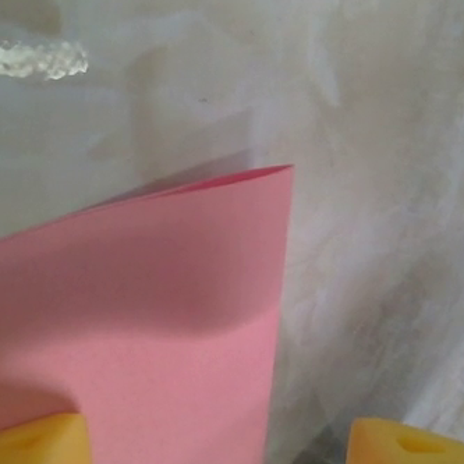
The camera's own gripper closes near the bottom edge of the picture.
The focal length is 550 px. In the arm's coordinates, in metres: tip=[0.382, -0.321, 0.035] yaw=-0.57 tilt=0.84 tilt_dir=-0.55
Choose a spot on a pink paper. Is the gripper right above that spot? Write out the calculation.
Pink paper: at (128, 314)
Where the gripper would land: (154, 398)
Error right in the picture ≈ -0.004 m
Error up in the picture ≈ 0.020 m
Picture right, in the arm's axes = (cos(yaw), sin(yaw)) = (cos(-0.57), sin(-0.57)) = (0.842, -0.540)
Picture up, in the arm's axes = (-sin(yaw), cos(yaw)) = (0.540, 0.842)
Move = error right × picture right + error up × picture up = -0.004 × (0.842, -0.540) + 0.020 × (0.540, 0.842) = (0.007, 0.019) m
Target = tip + move = (0.382, -0.321) + (0.007, 0.019) = (0.389, -0.302) m
Distance to move = √(0.007² + 0.019²) = 0.02025 m
Lined up (within 0.02 m)? 0.02025 ≥ 0.02, so no
